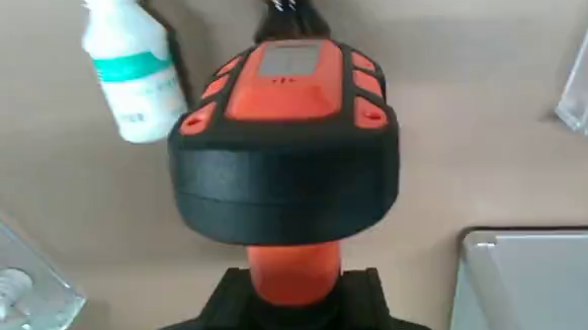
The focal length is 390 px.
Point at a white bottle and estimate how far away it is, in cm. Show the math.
Location: (124, 42)
Opposite edges: (93, 64), (165, 33)
Span in pixels = √((165 - 93)² + (64 - 33)²) = 78 px
Real span ≈ 4.4 cm
Depth = focal length · real span / span in pixels = 390 · 4.4 / 78 = 22.0 cm
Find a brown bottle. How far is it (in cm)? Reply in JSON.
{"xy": [294, 18], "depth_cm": 21.1}
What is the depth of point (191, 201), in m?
0.088
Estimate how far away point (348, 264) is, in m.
0.346
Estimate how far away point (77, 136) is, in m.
0.297
